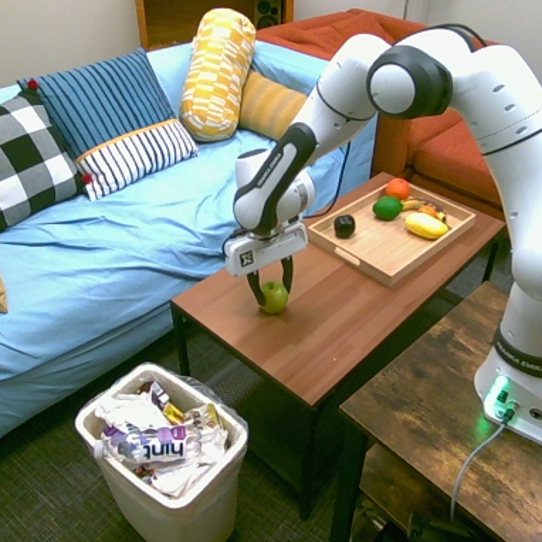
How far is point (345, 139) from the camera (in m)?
0.970
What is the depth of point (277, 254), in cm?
125.4
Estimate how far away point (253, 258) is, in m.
1.221
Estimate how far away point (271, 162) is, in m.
0.995
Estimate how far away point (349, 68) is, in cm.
88.4
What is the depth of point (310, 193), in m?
1.120
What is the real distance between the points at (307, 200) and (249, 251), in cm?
18.5
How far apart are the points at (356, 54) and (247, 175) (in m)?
0.366
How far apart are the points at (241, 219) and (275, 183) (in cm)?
10.9
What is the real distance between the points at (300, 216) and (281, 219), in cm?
17.8
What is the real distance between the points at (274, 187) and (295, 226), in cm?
25.5
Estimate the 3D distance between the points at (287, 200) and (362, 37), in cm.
33.0
